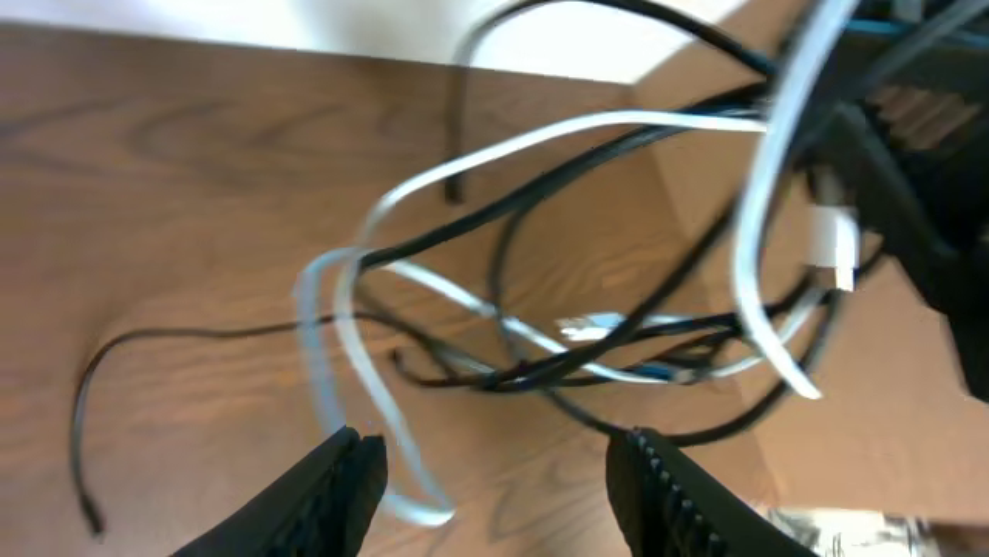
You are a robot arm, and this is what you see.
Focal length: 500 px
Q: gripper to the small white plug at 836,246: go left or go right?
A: Right.
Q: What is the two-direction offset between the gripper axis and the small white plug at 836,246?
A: Move 9.2 centimeters to the right and 2.1 centimeters up.
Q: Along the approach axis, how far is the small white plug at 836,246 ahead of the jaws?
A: Roughly 5.4 centimeters ahead of the tips.
